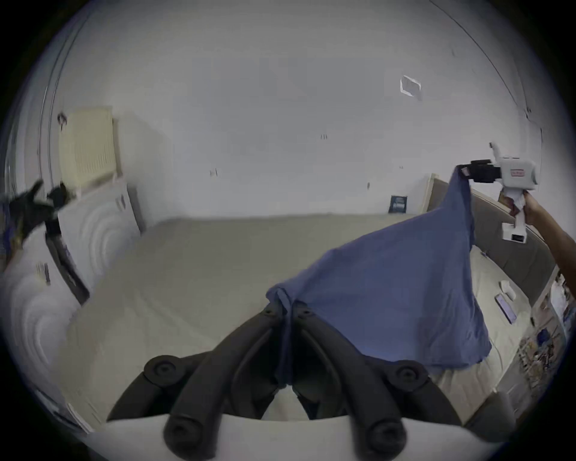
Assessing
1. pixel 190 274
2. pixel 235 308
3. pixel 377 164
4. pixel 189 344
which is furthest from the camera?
pixel 377 164

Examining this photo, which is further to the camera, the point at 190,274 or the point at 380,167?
the point at 380,167

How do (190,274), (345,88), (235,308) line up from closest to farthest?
(235,308) < (190,274) < (345,88)

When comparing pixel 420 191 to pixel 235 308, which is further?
pixel 420 191

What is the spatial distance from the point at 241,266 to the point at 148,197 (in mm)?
912

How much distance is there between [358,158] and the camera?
0.940 metres

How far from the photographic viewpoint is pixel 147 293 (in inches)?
16.36

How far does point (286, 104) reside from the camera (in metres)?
0.756

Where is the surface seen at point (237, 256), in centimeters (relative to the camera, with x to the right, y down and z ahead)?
(-19.7, 9.9, 63.6)

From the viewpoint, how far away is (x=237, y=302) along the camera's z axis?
44.1 cm

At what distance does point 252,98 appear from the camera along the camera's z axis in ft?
2.364

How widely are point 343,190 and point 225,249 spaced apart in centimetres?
77.9

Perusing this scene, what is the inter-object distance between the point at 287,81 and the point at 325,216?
82.7cm

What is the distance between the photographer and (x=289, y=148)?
87.8 cm

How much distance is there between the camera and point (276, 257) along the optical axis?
64.1 centimetres

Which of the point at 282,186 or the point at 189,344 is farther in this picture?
the point at 282,186

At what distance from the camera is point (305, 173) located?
37.51 inches

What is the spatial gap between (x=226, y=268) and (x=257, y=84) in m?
0.926

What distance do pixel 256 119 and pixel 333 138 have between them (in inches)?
17.76

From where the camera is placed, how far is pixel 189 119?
0.720 metres

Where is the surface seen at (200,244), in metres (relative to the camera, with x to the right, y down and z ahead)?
(-0.397, 0.058, 0.703)

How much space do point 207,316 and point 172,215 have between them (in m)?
0.875

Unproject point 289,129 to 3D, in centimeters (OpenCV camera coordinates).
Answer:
(0.7, -56.0, 82.8)
